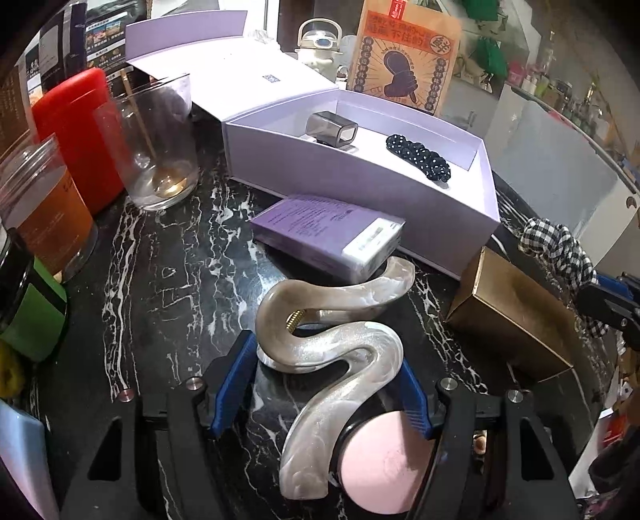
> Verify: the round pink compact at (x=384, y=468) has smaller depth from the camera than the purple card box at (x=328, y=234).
Yes.
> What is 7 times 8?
56
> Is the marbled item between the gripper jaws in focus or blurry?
in focus
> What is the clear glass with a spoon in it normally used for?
holding drinks
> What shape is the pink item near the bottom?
round, like a disc
